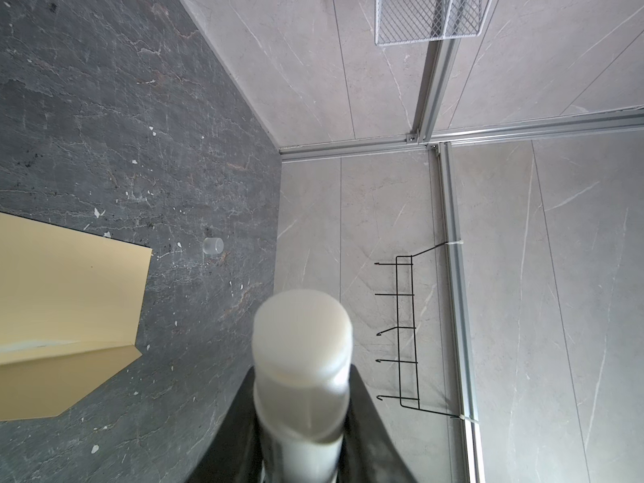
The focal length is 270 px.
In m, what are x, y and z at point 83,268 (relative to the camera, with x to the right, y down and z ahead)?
(-0.237, 0.025, 0.251)

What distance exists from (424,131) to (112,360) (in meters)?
0.77

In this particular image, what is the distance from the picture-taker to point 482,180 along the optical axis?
755 mm

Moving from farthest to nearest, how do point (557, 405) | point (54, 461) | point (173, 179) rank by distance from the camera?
point (557, 405) > point (173, 179) > point (54, 461)

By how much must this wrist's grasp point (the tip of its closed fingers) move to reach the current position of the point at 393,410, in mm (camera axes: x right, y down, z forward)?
(177, 335, 591)

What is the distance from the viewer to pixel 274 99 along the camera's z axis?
0.64 meters

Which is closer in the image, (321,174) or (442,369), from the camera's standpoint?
(442,369)

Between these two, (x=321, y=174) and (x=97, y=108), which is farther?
(x=321, y=174)

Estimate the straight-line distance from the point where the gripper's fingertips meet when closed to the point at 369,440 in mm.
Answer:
34

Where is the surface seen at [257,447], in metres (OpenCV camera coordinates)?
(-0.018, 0.051, 0.073)

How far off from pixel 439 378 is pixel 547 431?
217 mm

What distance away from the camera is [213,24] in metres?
0.45

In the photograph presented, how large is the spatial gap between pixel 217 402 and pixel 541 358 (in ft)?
2.29

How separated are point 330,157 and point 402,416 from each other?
2.243ft

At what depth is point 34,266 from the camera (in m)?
0.21

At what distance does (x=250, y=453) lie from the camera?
6.8 cm

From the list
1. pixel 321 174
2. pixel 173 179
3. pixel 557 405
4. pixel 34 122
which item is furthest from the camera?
pixel 321 174

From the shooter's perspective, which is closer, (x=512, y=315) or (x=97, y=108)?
(x=97, y=108)

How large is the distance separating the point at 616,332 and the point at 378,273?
50.4 cm

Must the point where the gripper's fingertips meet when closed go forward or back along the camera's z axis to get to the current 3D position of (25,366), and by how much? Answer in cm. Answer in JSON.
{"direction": "forward", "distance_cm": 11.2}

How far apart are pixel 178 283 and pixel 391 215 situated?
0.58m

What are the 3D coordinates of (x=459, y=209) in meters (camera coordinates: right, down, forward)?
(0.367, -0.084, 0.752)

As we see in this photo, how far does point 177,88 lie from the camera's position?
0.38m

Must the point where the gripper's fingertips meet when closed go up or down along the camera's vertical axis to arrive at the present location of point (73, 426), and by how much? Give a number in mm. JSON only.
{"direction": "down", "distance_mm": 118}

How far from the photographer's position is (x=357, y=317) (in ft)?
2.46

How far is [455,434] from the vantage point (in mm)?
654

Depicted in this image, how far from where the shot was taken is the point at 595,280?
26.09 inches
